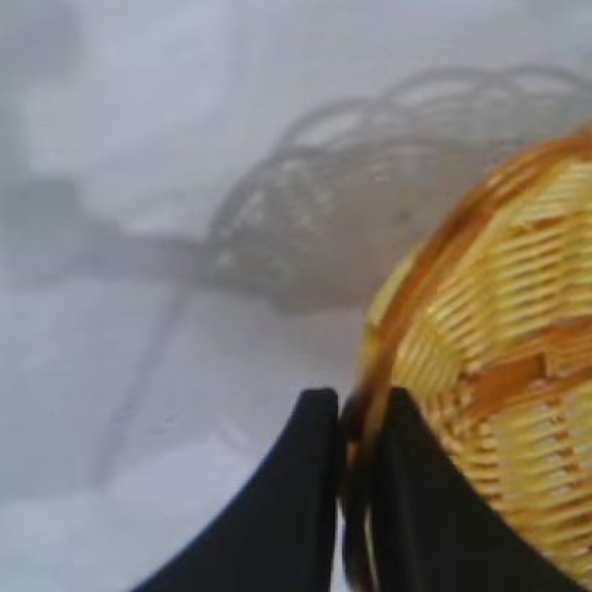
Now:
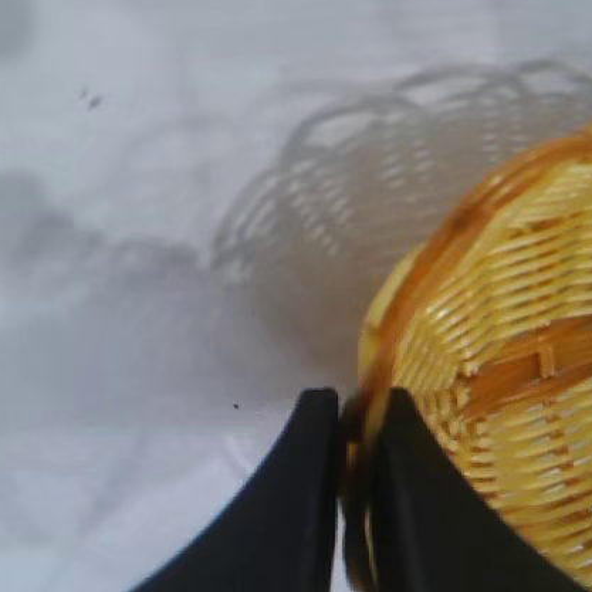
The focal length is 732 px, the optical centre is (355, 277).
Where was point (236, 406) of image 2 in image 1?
hidden
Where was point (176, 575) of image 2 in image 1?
on the gripper
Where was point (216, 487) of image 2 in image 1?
hidden
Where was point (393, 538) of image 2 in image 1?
on the gripper
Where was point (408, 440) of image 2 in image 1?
on the gripper
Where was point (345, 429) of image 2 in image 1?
on the gripper
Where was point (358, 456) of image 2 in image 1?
on the gripper
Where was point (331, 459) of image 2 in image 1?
on the gripper
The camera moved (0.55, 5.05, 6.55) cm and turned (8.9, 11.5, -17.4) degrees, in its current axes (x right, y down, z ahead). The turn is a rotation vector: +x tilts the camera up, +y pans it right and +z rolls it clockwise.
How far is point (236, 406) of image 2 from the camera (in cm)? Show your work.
Same point in image 1: hidden, so can't triangulate
Depth ≈ 17.3 cm
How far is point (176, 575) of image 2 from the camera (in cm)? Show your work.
Same point in image 1: it moves with the camera, so can't triangulate
Depth ≈ 7.0 cm
